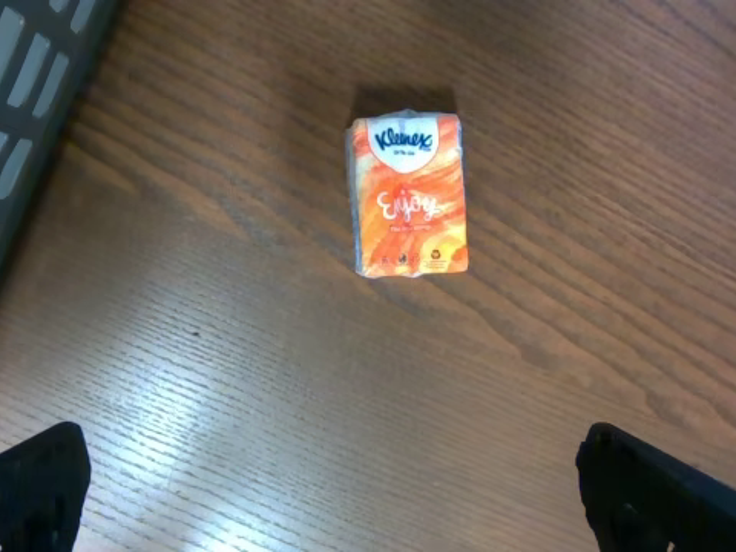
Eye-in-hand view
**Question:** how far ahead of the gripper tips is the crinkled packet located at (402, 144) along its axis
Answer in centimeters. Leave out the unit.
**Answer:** 16.4

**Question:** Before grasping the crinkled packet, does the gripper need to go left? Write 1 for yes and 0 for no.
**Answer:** 0

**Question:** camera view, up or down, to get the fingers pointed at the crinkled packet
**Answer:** up

